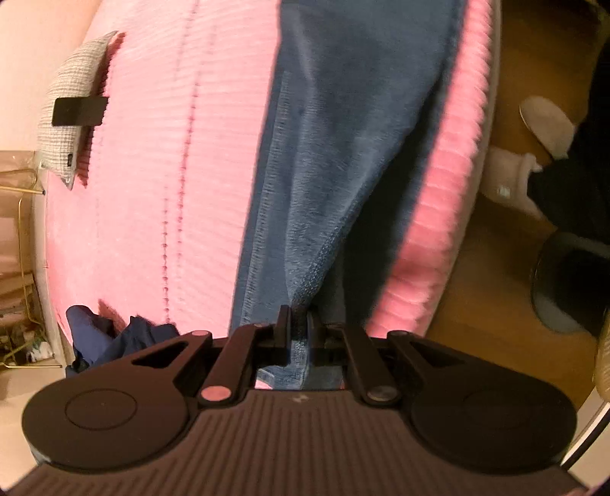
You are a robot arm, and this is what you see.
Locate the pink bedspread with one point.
(160,152)

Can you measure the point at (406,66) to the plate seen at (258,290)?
I can't see the plate here.

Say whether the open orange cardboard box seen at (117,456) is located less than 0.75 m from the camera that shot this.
The camera can't see the open orange cardboard box from here.

